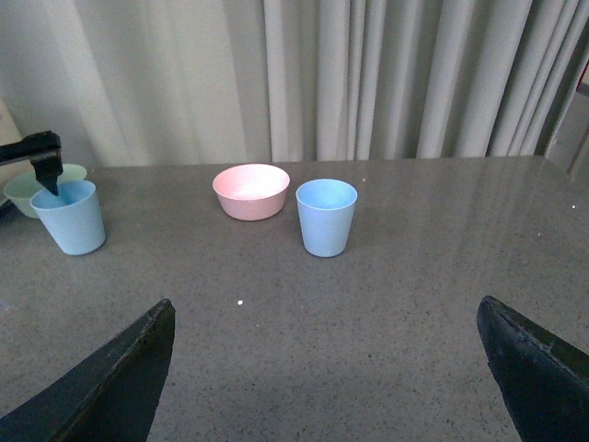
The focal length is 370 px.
In the gripper's forward direction, the gap from the tips to the blue cup near (329,227) measures 317 millimeters.
The off-center distance of the blue cup near (329,227) from the gripper centerline is 34 millimeters right.
